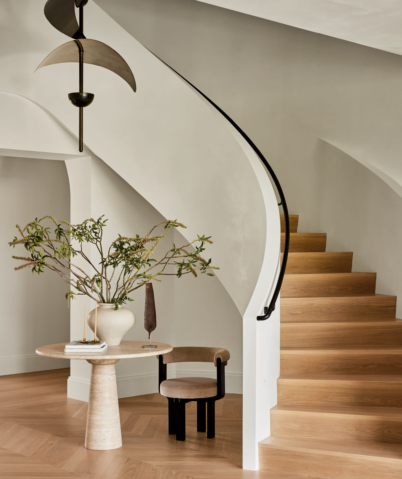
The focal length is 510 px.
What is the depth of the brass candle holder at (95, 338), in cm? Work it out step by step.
Opposite edges: (97, 302), (89, 343)
Real size: about 30.7 cm
Size in pixels = sqrt((97 - 89)^2 + (343 - 302)^2) = 42 px
Distance from the camera = focal length * real size / size in pixels = 510 * 30.7 / 42 = 372.8 cm
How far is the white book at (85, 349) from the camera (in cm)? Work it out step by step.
Opposite edges: (64, 352), (107, 346)
Real size: about 30.7 cm
Size in pixels = sqrt((107 - 64)^2 + (352 - 346)^2) = 43 px
Distance from the camera = focal length * real size / size in pixels = 510 * 30.7 / 43 = 364.1 cm
